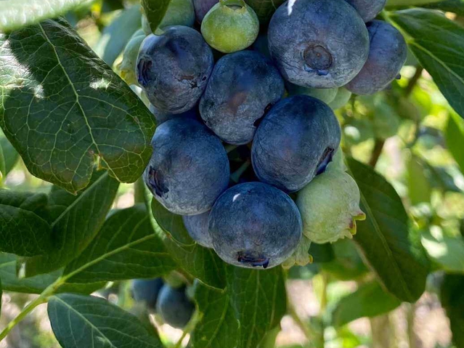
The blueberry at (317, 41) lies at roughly 0.142m from the camera.
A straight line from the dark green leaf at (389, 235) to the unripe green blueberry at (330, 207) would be 0.052m long.
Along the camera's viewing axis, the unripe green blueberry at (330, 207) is 0.146m out.
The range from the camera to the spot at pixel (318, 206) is 0.146m.
